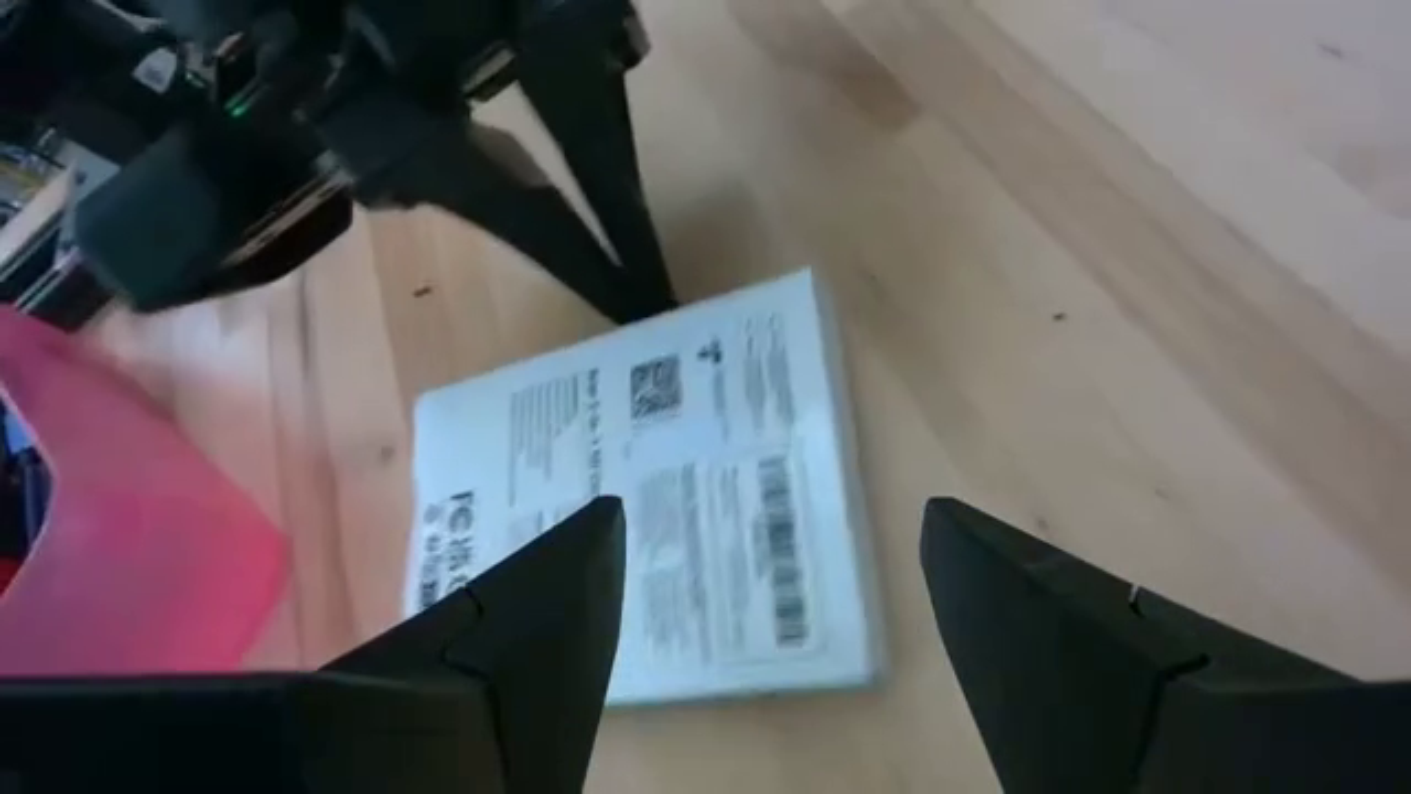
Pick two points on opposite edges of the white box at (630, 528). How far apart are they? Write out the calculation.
Actual size ≈ 9.0 cm
Edge pixels: (605, 335), (653, 701)
Apparent size = √((653 − 605)² + (701 − 335)²) = 369 px
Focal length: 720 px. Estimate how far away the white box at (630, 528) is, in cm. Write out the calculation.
Depth = focal length × actual size / apparent size = 720 × 9.0 / 369 = 17.6 cm
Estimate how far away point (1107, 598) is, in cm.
7.2
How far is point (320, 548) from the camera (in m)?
0.229
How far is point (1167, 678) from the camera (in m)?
0.058
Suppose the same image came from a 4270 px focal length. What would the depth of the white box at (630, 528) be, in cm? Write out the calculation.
Depth = focal length × actual size / apparent size = 4270 × 9.0 / 369 = 104.1 cm
